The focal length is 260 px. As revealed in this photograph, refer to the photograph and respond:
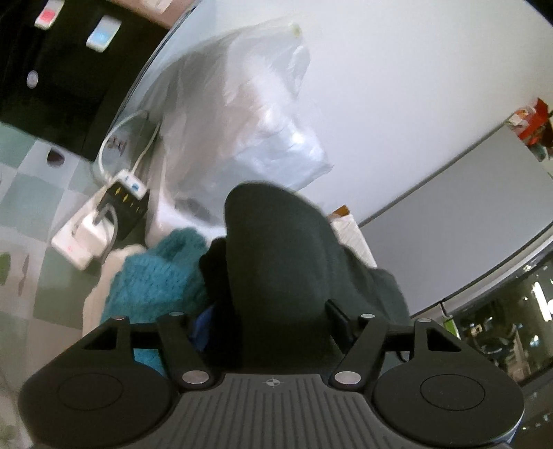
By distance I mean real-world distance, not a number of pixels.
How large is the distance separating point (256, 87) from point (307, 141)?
0.087 metres

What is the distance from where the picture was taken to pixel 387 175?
3.002ft

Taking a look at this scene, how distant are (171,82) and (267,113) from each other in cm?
30.3

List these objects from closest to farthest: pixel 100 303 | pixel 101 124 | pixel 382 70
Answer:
pixel 100 303
pixel 101 124
pixel 382 70

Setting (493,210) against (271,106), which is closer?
(271,106)

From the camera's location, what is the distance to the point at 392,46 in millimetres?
495

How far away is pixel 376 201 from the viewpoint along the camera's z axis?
3.396 feet

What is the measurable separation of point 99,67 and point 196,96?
0.161 metres

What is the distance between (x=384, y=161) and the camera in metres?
0.850

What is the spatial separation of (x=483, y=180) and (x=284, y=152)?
0.982 metres

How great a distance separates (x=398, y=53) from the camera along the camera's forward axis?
51.1 cm

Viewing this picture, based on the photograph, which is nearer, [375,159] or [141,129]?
[141,129]

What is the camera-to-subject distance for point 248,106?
0.247 m

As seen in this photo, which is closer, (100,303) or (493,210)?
(100,303)

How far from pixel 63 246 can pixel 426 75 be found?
944 millimetres

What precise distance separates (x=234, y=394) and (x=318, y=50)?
681 mm

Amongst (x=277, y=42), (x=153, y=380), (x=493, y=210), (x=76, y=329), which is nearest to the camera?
(x=153, y=380)

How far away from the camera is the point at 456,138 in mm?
784

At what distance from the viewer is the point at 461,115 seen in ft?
2.285

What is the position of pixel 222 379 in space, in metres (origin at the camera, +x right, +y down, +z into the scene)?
(-0.014, 0.038, 0.063)

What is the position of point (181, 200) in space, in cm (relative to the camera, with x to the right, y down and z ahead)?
(-12.2, -5.4, 33.1)

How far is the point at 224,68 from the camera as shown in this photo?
280 mm

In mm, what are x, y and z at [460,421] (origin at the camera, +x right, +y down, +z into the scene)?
(42, 40, 35)
